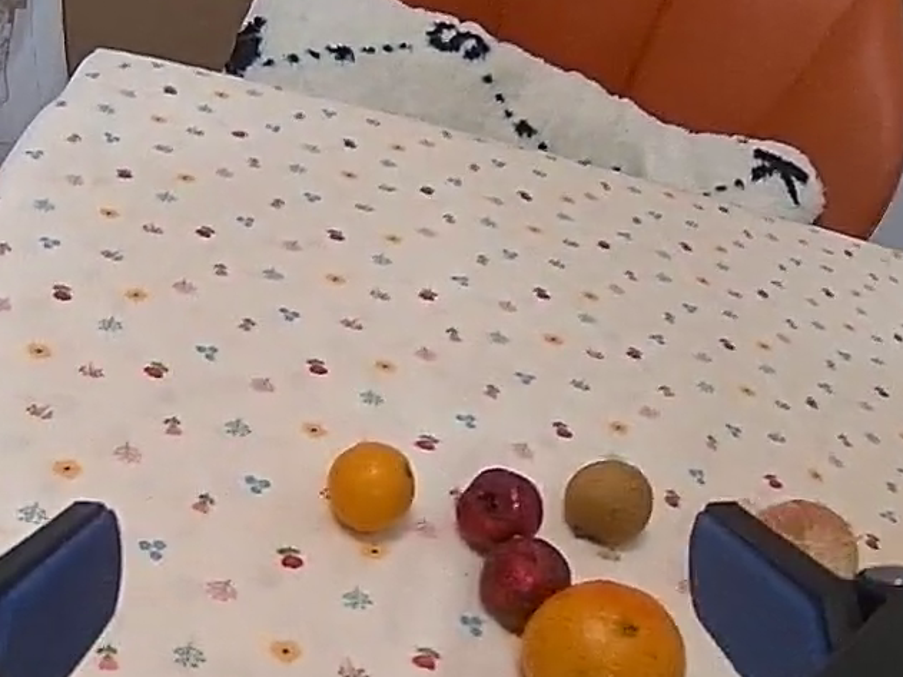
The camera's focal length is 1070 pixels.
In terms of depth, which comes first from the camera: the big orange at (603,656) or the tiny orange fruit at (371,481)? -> the big orange
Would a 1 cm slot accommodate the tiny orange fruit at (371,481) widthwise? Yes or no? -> no
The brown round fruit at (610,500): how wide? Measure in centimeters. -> 2.9 cm
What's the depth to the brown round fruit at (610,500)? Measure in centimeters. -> 32.0 cm
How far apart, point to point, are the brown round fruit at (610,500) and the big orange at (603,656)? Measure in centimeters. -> 7.8 cm
